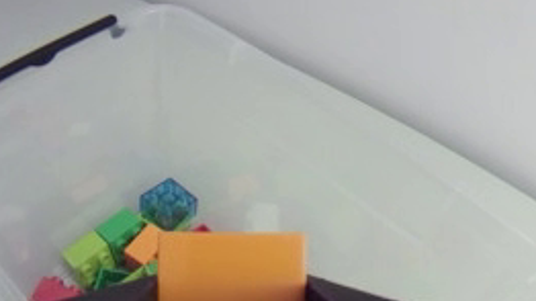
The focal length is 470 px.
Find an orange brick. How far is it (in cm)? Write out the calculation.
Location: (230, 277)
Opposite edges: (158, 284), (305, 284)
Size in pixels = 305 - 158 = 147 px
Real size: about 3.1 cm
Distance from the camera = focal length * real size / size in pixels = 470 * 3.1 / 147 = 9.9 cm
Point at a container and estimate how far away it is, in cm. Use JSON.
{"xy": [162, 101], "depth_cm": 30.5}
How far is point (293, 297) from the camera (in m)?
0.09
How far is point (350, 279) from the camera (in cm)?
26.3
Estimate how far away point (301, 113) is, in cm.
22.8
